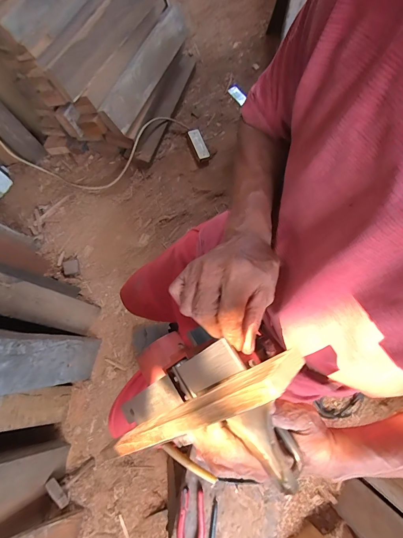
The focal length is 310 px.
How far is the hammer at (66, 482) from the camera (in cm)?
101.4
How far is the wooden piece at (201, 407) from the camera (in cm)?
32.6
